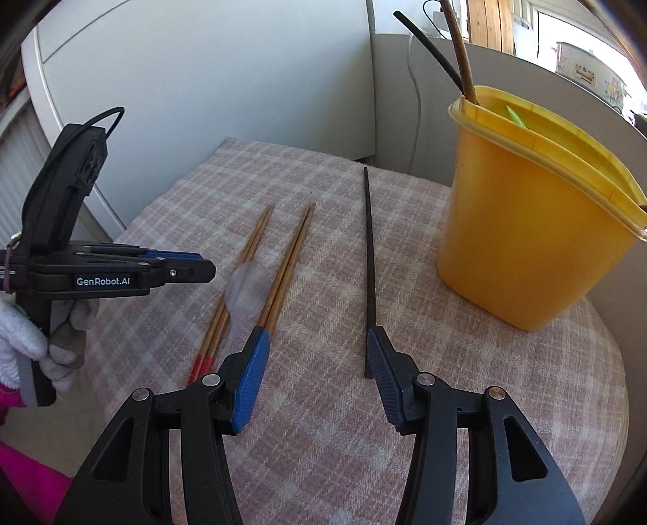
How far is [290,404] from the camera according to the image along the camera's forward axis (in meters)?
0.14

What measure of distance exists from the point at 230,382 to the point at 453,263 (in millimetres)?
159

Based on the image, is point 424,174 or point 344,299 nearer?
point 344,299

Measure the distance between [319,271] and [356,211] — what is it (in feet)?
0.27

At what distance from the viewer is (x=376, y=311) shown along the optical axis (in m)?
0.18

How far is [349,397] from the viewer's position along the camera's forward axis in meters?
0.14

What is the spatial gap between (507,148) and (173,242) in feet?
1.01

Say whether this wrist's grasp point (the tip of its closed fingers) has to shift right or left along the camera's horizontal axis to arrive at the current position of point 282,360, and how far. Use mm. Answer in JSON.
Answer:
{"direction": "left", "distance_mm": 26}

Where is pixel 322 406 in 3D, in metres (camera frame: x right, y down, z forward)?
(0.003, 0.087, 0.140)

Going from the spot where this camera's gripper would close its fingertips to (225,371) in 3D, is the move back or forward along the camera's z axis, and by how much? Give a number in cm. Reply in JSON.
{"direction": "back", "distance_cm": 4.8}

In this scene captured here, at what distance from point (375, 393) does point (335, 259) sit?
0.11 meters

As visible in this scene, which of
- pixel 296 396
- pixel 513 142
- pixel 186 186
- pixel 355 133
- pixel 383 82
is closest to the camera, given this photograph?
pixel 513 142

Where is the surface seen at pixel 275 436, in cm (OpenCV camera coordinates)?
(-2.7, 10.7, 13.0)

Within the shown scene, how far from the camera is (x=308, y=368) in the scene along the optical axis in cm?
15.8

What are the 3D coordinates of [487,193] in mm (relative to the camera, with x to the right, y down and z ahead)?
(86, -38, 101)

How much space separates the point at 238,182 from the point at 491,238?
0.984 feet

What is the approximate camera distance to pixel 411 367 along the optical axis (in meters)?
0.08

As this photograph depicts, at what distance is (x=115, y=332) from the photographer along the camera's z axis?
18.6cm

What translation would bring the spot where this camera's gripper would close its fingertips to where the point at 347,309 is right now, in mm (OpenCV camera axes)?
(20, -6, 52)

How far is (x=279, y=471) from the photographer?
115mm

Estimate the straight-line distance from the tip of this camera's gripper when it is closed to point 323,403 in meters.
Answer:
0.05

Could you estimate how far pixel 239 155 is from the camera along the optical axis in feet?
1.18

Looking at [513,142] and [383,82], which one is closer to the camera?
[513,142]

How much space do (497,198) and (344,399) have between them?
146 mm

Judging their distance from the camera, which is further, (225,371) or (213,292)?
(213,292)

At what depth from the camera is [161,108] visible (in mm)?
297

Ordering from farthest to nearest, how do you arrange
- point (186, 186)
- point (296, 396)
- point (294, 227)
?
1. point (186, 186)
2. point (294, 227)
3. point (296, 396)
